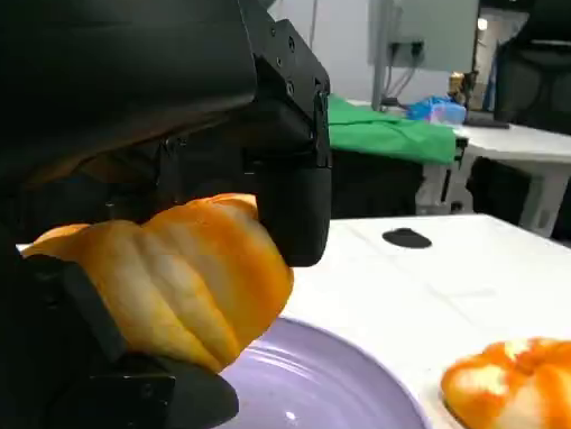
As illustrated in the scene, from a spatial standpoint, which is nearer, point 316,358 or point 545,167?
point 316,358

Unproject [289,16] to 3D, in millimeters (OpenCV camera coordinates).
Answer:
(19, -920, 2052)

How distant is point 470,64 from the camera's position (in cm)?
115.0

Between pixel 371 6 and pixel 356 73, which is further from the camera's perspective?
pixel 356 73

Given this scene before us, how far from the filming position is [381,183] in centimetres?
86.3

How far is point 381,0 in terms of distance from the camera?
139.0 centimetres

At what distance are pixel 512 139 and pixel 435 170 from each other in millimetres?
435

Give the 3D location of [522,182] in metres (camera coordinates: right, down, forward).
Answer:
(0.768, -0.104, 1.467)

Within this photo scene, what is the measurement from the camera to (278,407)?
0.25 m

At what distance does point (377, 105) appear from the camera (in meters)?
1.44

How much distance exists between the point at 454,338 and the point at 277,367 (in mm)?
152

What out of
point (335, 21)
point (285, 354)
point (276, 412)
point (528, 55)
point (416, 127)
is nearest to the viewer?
point (276, 412)

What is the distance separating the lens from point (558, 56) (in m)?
1.74

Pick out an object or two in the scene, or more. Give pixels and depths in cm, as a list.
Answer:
- roll (532, 399): 22.8 cm
- plate (338, 420): 24.3 cm

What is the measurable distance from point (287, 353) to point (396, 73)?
1.40m

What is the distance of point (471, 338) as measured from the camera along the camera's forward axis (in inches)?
13.71

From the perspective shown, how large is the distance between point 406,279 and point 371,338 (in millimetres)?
125

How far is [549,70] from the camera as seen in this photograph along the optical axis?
5.788 ft
